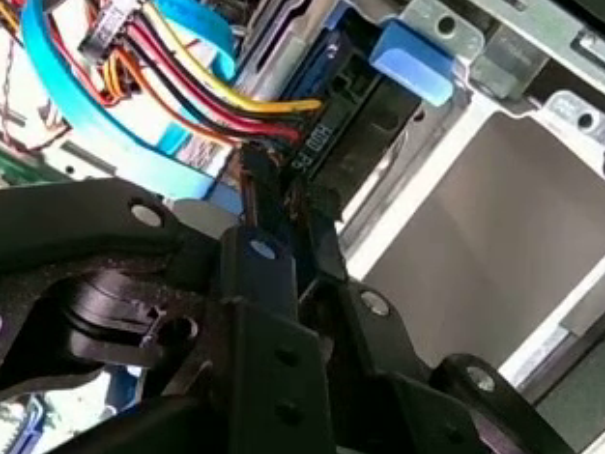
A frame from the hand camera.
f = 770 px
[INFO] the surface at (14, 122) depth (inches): 12.1
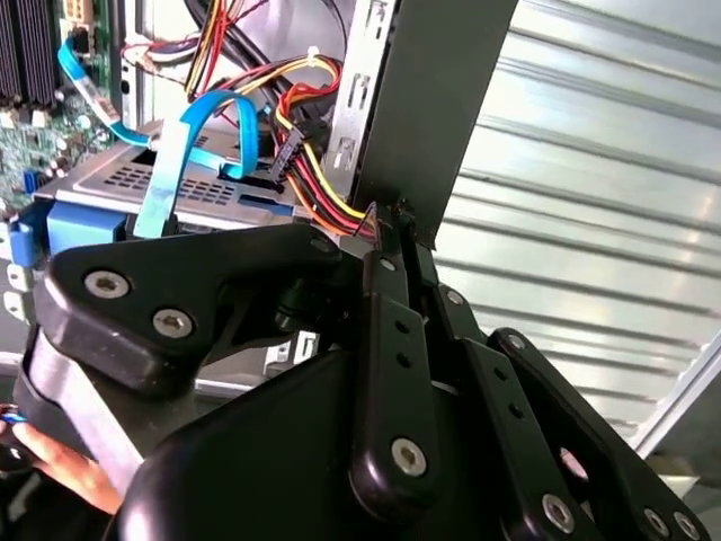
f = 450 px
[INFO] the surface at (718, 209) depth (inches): 14.7
